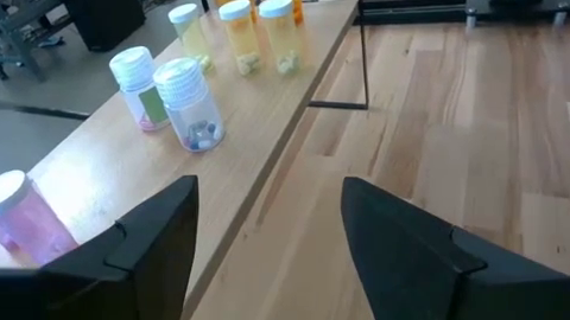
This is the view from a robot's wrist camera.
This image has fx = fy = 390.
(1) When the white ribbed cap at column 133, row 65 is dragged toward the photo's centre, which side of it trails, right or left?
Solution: left
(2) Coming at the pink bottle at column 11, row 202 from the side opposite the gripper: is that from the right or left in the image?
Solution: left
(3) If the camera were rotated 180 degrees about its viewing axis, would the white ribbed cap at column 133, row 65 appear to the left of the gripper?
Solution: no
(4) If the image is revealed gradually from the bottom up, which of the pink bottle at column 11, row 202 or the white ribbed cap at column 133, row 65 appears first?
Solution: the pink bottle
